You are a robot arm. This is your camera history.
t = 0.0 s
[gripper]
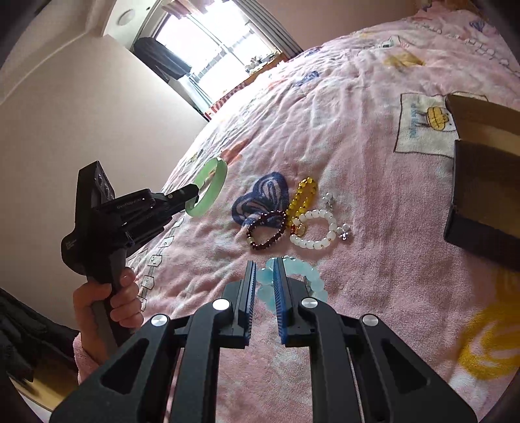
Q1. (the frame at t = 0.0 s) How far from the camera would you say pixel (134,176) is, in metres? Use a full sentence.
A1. Seen from the camera, pixel (134,176) lies at a depth of 1.53 meters.

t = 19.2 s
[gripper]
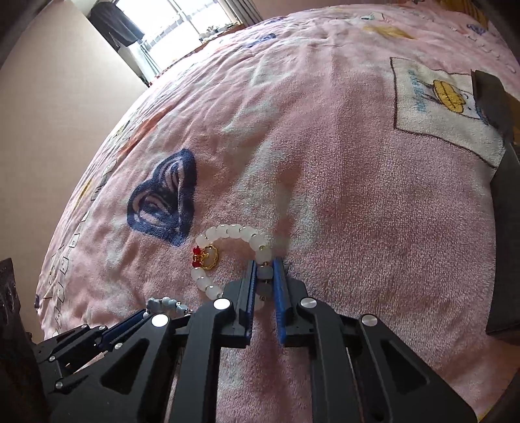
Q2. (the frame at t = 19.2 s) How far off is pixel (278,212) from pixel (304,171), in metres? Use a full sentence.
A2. Pixel (278,212) lies at a distance from pixel (304,171) of about 0.03 meters.

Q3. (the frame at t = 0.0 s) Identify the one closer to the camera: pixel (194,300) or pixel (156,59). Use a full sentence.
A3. Comparing pixel (194,300) with pixel (156,59), the nearer to the camera is pixel (194,300).

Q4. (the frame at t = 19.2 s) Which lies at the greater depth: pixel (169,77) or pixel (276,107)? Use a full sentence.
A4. Of pixel (169,77) and pixel (276,107), the camera is farther from pixel (169,77).

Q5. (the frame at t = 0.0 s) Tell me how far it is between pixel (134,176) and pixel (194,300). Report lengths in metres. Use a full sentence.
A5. As the crow flies, pixel (134,176) to pixel (194,300) is 1.68 meters.

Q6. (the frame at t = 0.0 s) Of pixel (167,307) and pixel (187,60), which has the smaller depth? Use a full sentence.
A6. Comparing pixel (167,307) and pixel (187,60), the smaller distance from the camera belongs to pixel (167,307).

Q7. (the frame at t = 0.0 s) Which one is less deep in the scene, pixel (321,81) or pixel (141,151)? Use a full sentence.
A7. Looking at pixel (321,81) and pixel (141,151), the camera sits closer to pixel (321,81).

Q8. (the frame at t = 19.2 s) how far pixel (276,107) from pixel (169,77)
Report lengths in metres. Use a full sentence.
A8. As the crow flies, pixel (276,107) to pixel (169,77) is 0.85 meters.

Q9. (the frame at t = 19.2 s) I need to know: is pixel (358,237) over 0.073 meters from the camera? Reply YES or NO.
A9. YES

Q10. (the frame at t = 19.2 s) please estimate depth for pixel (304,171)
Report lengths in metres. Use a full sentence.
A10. The camera is separated from pixel (304,171) by 0.12 meters.

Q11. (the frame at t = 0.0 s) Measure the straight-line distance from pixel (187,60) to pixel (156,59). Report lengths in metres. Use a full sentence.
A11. The distance separating pixel (187,60) and pixel (156,59) is roughly 0.60 meters.

